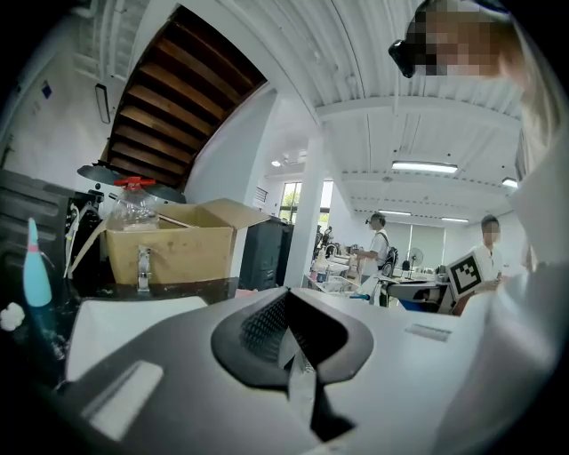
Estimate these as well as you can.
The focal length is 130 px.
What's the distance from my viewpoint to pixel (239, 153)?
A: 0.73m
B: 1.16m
B
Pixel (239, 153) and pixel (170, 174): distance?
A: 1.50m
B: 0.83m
A
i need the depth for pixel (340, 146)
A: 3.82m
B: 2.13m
B
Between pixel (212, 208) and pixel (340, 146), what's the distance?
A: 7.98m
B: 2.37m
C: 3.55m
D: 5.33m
B
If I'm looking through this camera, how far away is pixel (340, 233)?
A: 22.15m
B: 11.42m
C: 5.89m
C
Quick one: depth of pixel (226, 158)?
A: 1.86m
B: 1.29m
B
